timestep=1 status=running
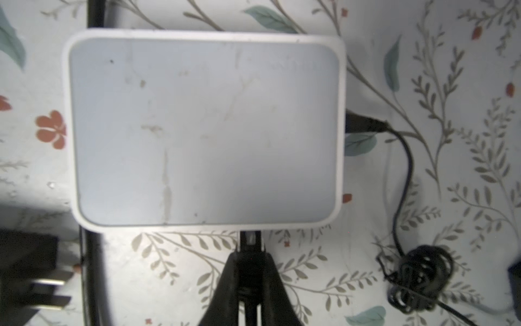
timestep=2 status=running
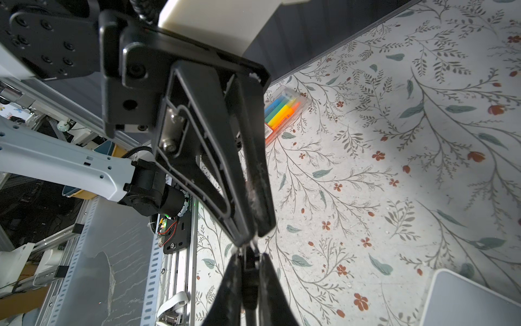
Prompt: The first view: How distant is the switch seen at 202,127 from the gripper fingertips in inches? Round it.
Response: 3 in

